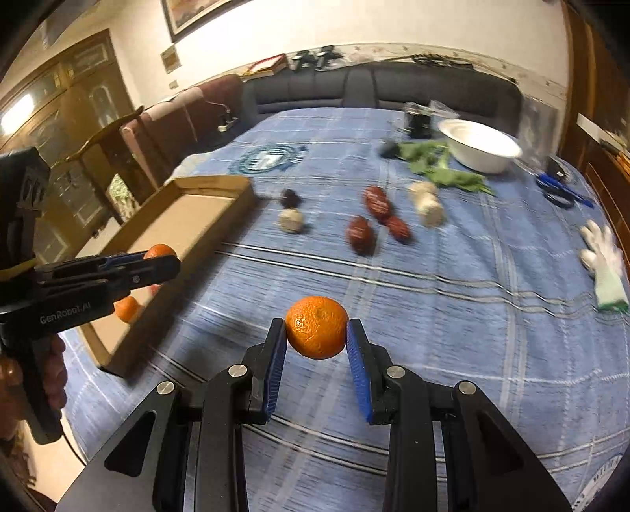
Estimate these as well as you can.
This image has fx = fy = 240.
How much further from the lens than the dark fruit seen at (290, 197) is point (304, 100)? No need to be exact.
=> 88 centimetres
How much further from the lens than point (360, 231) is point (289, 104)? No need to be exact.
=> 100 centimetres
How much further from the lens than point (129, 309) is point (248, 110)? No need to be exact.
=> 117 centimetres
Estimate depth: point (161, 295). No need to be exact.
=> 21 centimetres
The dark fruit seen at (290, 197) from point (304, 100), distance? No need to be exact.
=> 123 centimetres
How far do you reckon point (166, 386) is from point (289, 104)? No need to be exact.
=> 154 centimetres
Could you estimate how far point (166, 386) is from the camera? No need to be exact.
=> 6 centimetres
